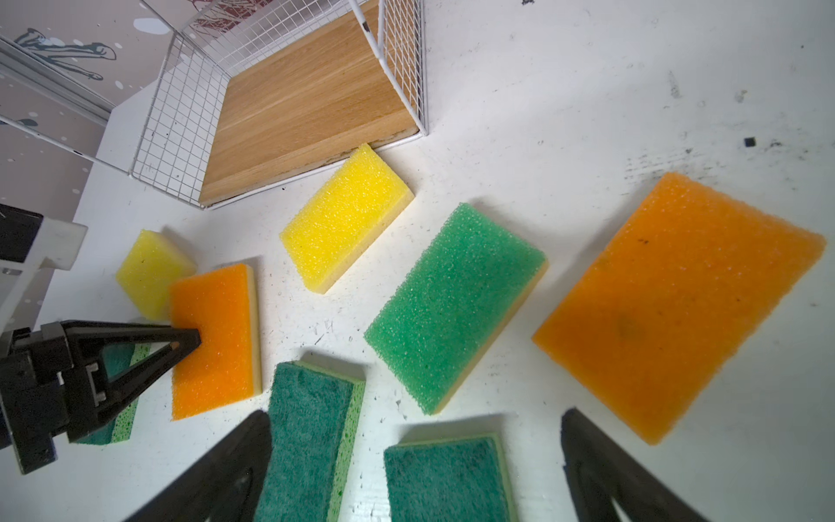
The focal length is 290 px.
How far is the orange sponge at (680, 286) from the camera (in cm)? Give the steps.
Actual size ~ 11.3 cm
Edges: (591, 390), (750, 206)
Apparent size = sqrt((750 - 591)**2 + (390 - 206)**2) = 243 px
Depth = focal length * actual size / apparent size = 290 * 11.3 / 243 = 13.5 cm
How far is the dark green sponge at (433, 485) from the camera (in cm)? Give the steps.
Actual size ~ 7.0 cm
Edges: (388, 490), (507, 477)
Apparent size = sqrt((507 - 388)**2 + (490 - 477)**2) = 120 px
Depth = focal length * actual size / apparent size = 290 * 7.0 / 120 = 16.9 cm
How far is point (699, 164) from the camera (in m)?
0.173
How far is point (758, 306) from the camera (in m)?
0.131
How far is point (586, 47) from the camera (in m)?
0.224
